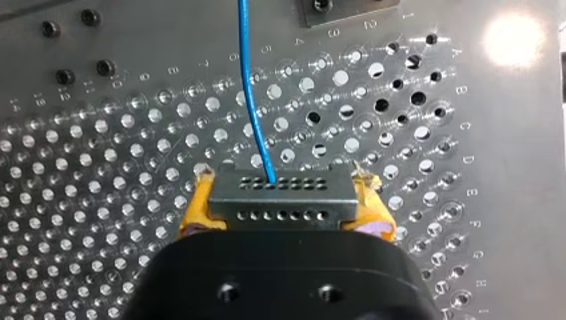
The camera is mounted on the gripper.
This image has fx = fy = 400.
In this picture, how far from the camera is the connector seen at x=283, y=200, in inches? -> ~4.3 inches
What's the depth of the spot at pixel x=150, y=59 in this frame, in inches? -> ~9.9 inches
Estimate how far from the lens the spot at pixel x=422, y=146 is. (Unit: inches) -> ~10.0 inches
What's the camera depth reading for the spot at pixel x=419, y=159, in inches? -> ~10.1 inches
Check which of the spot at pixel x=402, y=223 and the spot at pixel x=350, y=44 is farther from the camera. -> the spot at pixel x=402, y=223
depth from camera for the spot at pixel x=402, y=148
(Unit: inches) -> ~10.1 inches
Taking depth into account, what's the distance between the spot at pixel x=350, y=44 and the connector seen at x=283, y=200, in inches? -> ~6.0 inches
